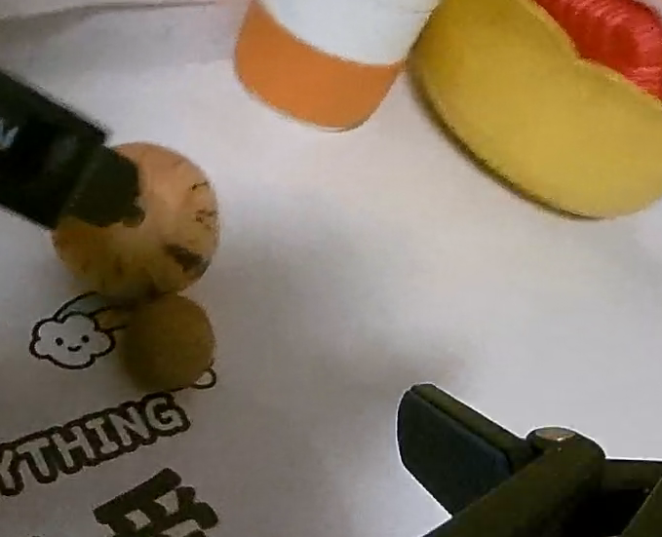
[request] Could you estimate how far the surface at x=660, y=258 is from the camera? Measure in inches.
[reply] 16.4 inches.
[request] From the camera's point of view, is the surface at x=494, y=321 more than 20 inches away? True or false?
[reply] False.
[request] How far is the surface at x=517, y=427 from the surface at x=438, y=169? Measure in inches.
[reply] 5.9 inches.
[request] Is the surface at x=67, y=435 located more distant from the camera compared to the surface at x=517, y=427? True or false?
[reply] False.
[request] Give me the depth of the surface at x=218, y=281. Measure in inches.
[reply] 10.2 inches.
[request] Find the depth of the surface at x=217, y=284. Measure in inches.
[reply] 10.1 inches.
